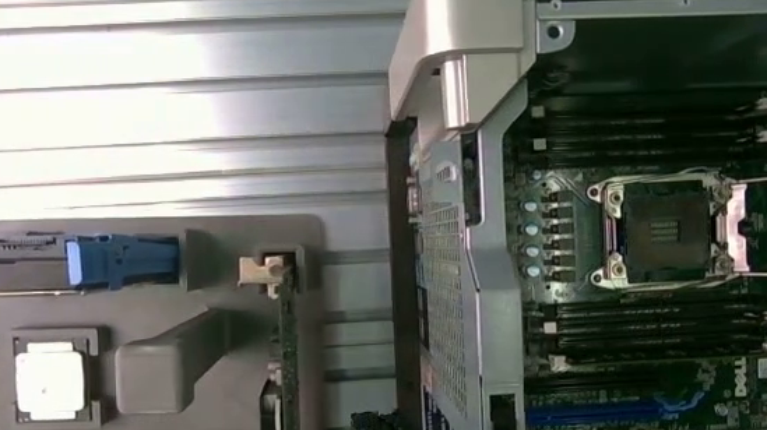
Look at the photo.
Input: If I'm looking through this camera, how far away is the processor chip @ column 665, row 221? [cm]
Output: 35.6 centimeters
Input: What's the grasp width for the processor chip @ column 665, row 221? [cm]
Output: 5.8 centimeters
